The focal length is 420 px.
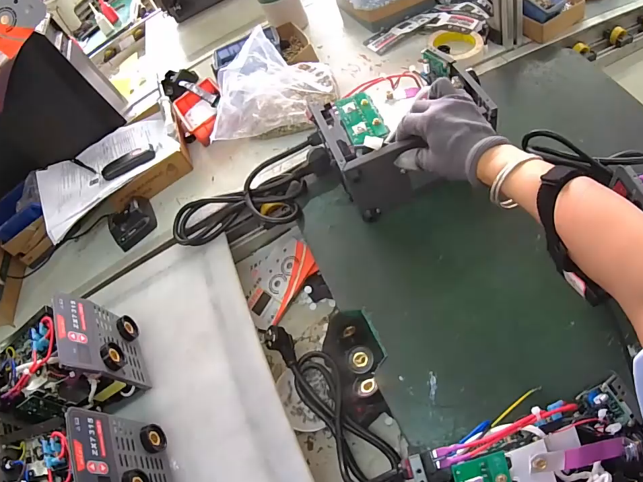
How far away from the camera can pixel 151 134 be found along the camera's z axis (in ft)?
2.622

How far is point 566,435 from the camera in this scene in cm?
30.1

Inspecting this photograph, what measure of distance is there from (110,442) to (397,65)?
74.7cm

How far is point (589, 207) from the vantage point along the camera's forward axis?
27.4 centimetres

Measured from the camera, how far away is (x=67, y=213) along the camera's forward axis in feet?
2.238

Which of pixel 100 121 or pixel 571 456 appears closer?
pixel 571 456

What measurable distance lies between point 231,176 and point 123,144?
292 mm

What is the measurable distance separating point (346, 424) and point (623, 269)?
1.251 feet

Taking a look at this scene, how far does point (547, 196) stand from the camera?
1.016ft

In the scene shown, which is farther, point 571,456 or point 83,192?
point 83,192

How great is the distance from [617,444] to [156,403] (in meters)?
0.561

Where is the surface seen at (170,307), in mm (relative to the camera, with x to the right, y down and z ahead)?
(-230, 102, 595)

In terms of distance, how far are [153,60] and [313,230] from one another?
3.051 ft

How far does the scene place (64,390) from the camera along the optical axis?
0.473 m

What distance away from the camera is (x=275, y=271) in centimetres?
65.1

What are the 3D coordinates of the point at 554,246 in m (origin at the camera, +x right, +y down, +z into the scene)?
(0.200, 0.006, 0.316)

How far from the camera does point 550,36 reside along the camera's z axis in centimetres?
63.4

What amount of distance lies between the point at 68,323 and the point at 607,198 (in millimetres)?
600

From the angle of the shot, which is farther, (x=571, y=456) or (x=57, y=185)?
(x=57, y=185)

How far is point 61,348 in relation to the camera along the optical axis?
42.0 centimetres

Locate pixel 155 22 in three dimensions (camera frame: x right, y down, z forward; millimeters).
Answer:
(-606, -767, 1242)
